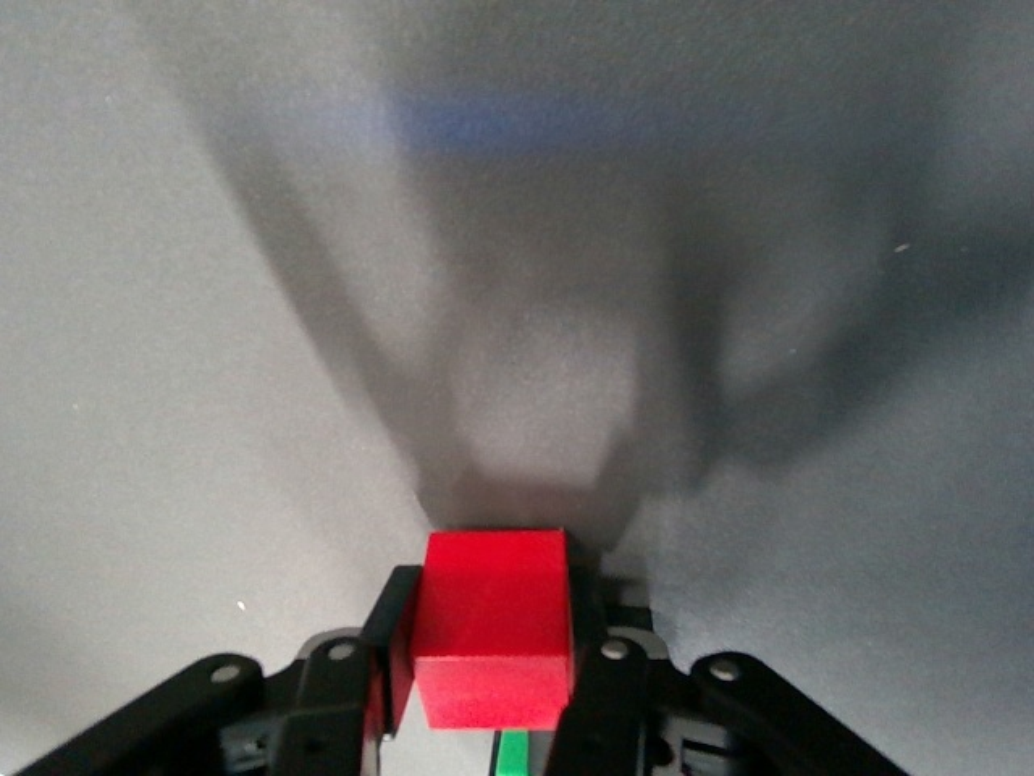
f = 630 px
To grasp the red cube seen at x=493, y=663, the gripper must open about 3cm.
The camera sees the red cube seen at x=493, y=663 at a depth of 13cm.
